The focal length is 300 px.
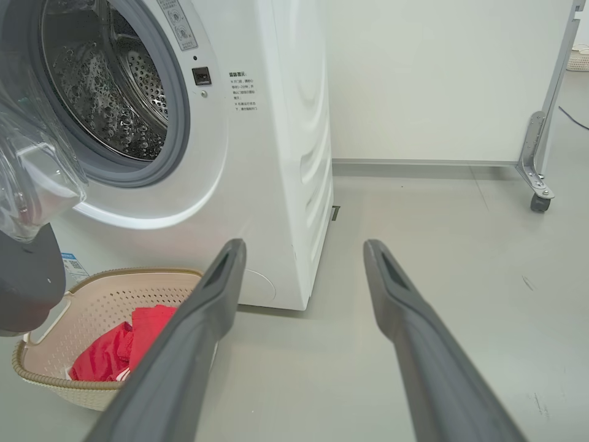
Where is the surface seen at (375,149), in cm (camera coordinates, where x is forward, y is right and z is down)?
(97.9, 25.5, -22.7)

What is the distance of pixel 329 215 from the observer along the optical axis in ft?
2.88

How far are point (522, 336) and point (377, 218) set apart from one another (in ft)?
1.49

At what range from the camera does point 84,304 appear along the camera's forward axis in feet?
1.77

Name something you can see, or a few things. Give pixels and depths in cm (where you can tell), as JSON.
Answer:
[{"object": "machine", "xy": [280, 183], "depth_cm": 42.4}, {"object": "drum", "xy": [108, 92]}]

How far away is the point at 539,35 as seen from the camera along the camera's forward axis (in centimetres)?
70.9

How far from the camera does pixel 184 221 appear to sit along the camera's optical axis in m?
0.50

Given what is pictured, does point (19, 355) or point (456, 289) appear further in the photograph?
point (456, 289)

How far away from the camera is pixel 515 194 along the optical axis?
863 mm

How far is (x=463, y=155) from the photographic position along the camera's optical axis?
2.979 ft

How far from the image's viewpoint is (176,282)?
1.812 feet

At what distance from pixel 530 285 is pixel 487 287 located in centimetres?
8.1

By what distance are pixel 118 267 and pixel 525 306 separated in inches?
31.87

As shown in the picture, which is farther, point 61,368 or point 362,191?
point 362,191

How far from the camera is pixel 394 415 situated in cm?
41.2

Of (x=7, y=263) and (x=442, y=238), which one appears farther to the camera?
(x=442, y=238)

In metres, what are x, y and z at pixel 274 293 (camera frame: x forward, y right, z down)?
(0.558, -0.039, 0.138)

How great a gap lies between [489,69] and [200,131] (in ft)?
2.48
